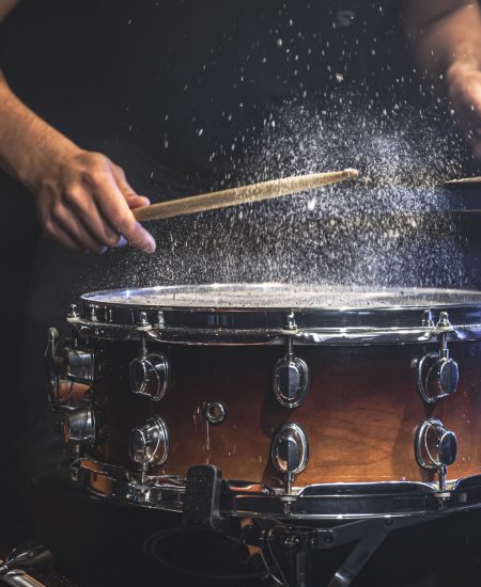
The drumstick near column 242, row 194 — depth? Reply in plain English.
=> It's roughly 120 cm from the lens.
